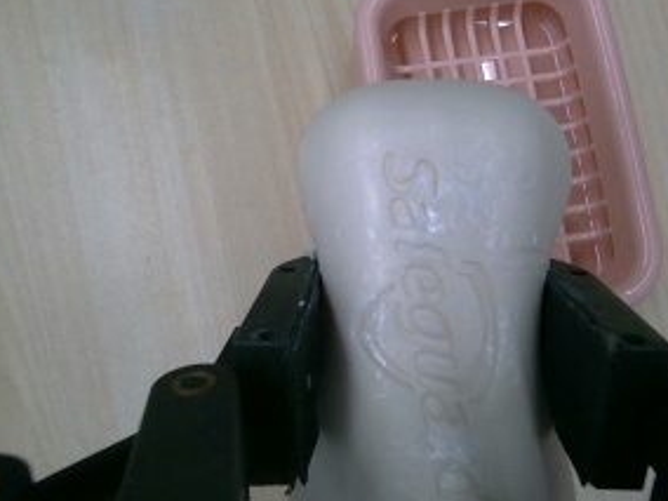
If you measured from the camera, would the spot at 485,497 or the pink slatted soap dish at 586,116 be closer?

spot at 485,497

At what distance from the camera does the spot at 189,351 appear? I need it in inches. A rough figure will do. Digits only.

7

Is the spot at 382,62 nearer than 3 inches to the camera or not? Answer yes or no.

No

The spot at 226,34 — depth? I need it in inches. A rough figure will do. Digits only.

8

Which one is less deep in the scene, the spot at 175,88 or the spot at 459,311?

spot at 459,311

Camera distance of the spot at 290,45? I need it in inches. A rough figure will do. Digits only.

8

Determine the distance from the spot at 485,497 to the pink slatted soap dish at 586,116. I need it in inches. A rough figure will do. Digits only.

6

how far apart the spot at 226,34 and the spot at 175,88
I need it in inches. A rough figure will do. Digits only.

1

